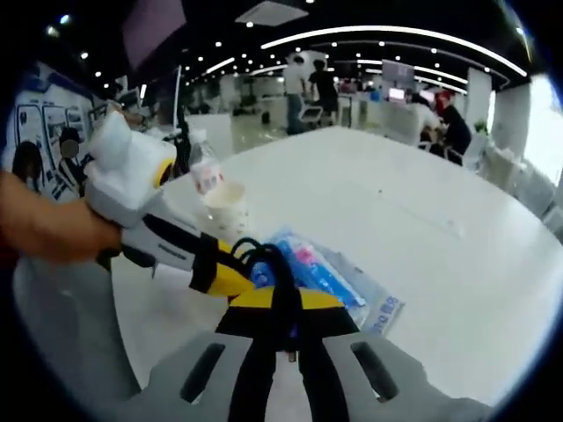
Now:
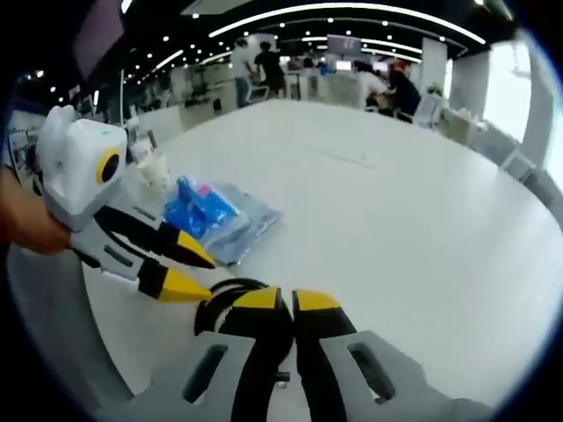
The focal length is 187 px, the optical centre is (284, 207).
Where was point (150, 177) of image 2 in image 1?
[222, 219]
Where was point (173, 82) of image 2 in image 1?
[222, 89]
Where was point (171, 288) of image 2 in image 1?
moved
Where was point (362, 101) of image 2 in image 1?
[417, 136]
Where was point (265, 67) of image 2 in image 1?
[319, 86]
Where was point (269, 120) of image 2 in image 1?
[345, 154]
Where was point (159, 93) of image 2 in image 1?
[208, 98]
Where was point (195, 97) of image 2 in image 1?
[243, 107]
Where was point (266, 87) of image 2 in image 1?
[319, 108]
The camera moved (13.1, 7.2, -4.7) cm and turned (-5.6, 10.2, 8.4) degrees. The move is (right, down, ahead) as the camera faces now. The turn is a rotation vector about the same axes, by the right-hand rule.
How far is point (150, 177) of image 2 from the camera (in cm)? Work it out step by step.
In image 1: (222, 219)
Lens distortion: too large to triangulate
Estimated depth ≈ 30.7 cm
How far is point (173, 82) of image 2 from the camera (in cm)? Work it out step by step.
In image 1: (222, 89)
Lens distortion: too large to triangulate
Estimated depth ≈ 364.8 cm
